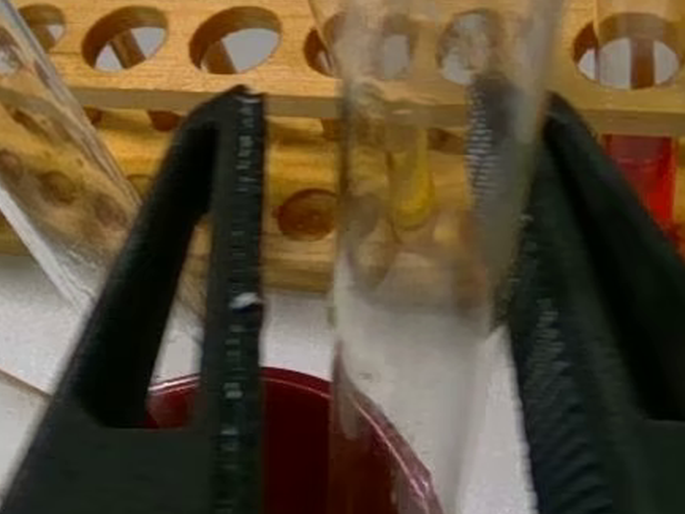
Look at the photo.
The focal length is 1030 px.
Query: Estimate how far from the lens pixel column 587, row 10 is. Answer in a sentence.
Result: The distance from the camera to pixel column 587, row 10 comes out to 0.212 m.
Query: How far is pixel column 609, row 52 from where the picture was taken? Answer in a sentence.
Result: Along the camera's viewing axis, pixel column 609, row 52 is 0.206 m out.
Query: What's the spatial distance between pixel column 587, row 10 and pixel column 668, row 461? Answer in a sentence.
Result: The vector from pixel column 587, row 10 to pixel column 668, row 461 has a length of 0.125 m.
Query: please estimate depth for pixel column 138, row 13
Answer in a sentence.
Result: The estimated depth of pixel column 138, row 13 from the camera is 0.248 m.
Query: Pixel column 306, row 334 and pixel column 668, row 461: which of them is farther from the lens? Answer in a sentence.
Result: Comparing pixel column 668, row 461 and pixel column 306, row 334, the more distant object is pixel column 306, row 334.
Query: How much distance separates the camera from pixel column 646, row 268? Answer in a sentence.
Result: The distance from the camera to pixel column 646, row 268 is 0.135 m.
